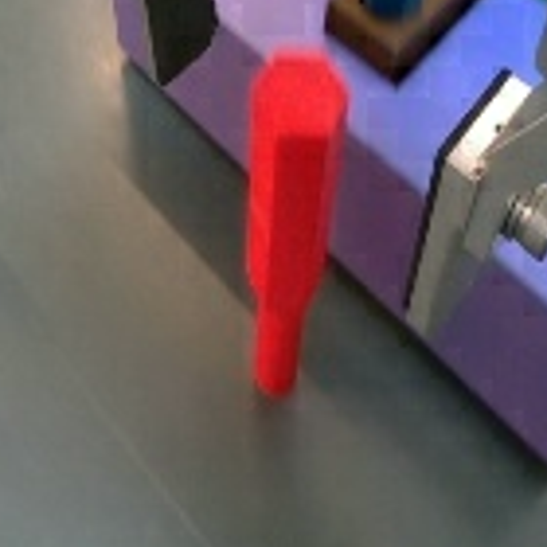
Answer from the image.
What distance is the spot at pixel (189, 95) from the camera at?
26.1 centimeters from the camera.
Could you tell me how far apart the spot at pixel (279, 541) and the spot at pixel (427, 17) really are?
Around 14.3 centimeters.
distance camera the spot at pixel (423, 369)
Looks like 22.5 centimeters.
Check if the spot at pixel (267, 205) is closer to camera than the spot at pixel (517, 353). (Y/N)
Y
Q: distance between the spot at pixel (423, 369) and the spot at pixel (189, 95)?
12.9 centimeters or so.
